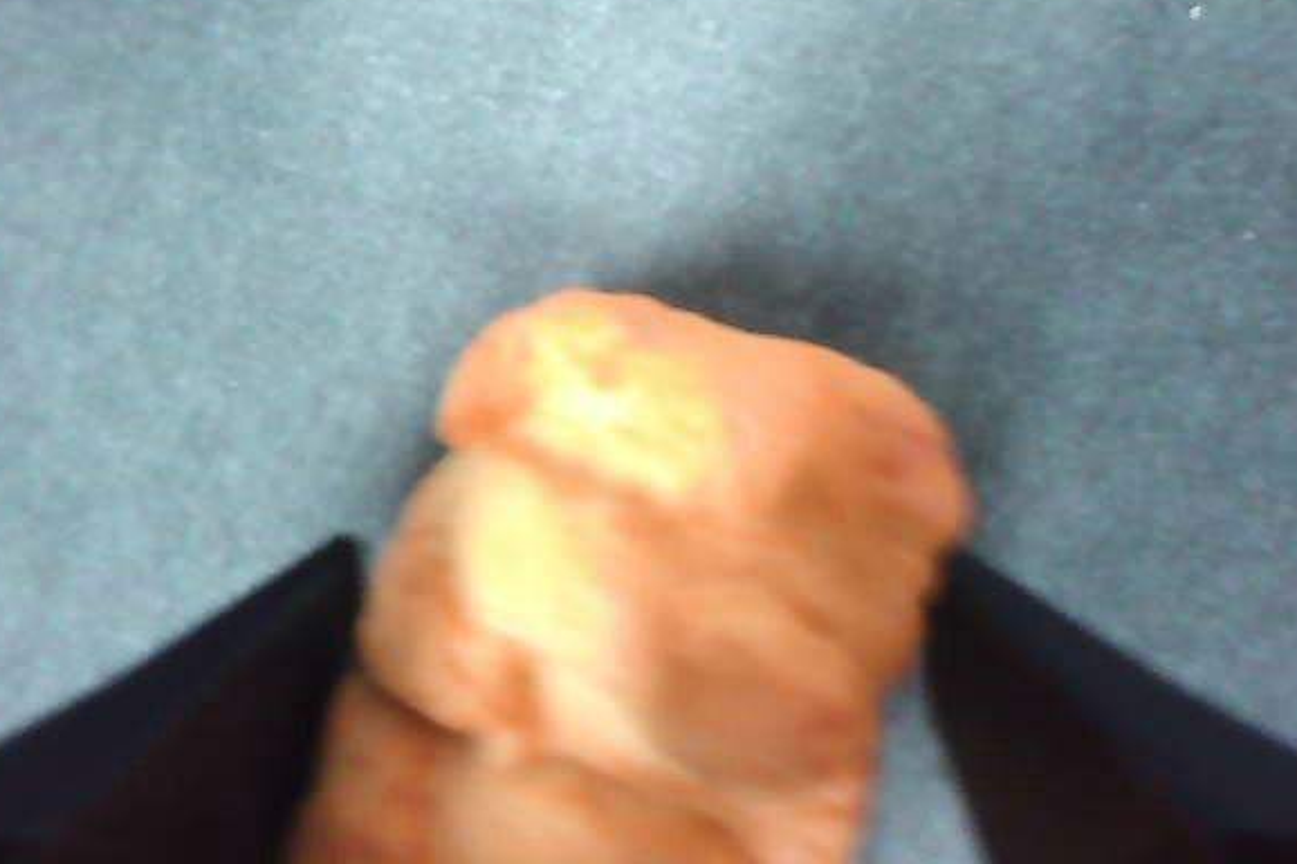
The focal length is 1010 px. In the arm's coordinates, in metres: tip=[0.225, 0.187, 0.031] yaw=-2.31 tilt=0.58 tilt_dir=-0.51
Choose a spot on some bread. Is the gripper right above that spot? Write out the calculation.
Bread: pixel (660, 463)
Where the gripper would land: (640, 565)
Offset right in the image ~ 0.005 m
Offset up in the image ~ 0.012 m
Image right, in the arm's axes = (cos(yaw), sin(yaw)) = (cos(-2.31), sin(-2.31)) = (-0.674, -0.739)
Image up, in the arm's axes = (-sin(yaw), cos(yaw)) = (0.739, -0.674)
Move = offset right * image right + offset up * image up = 0.005 * (-0.674, -0.739) + 0.012 * (0.739, -0.674) = (0.005, -0.012) m
New position = tip + move = (0.225, 0.187) + (0.005, -0.012) = (0.230, 0.175) m
Distance to move = sqrt(0.005**2 + (-0.012)**2) = 0.013 m
Lined up (within 0.02 m)? 0.013 < 0.02, so yes
